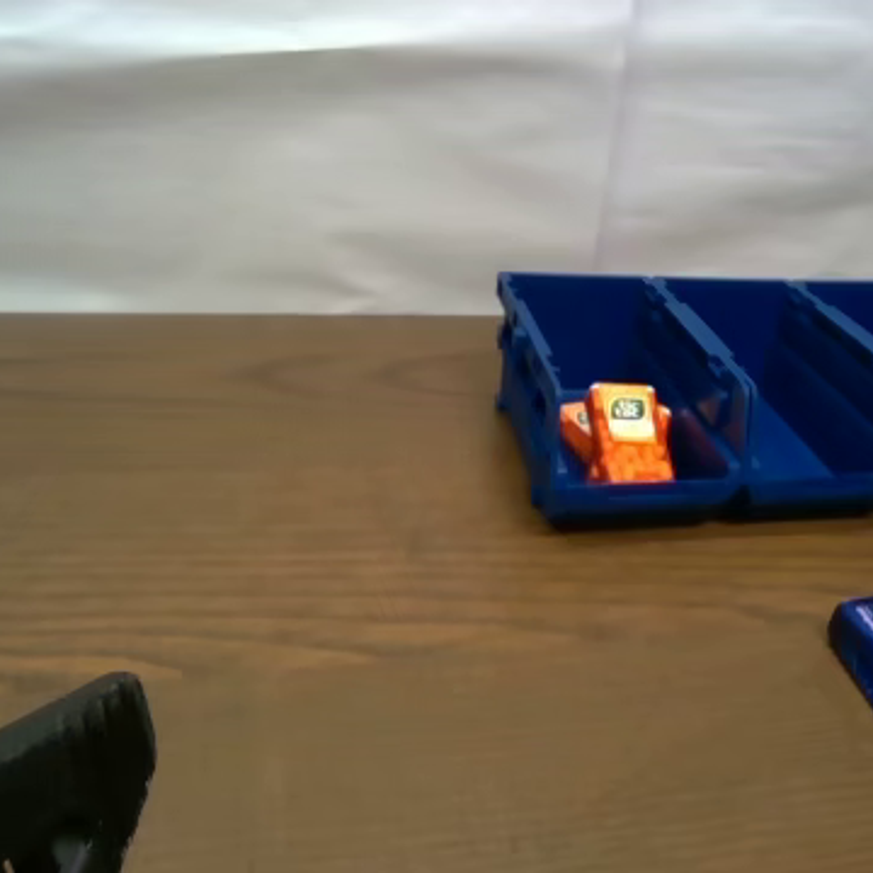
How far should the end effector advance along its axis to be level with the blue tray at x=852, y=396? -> 356 mm more.
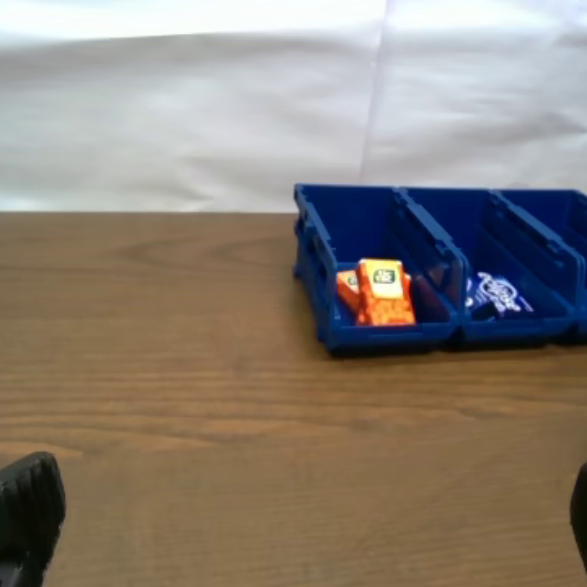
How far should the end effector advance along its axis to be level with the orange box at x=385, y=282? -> 306 mm more.
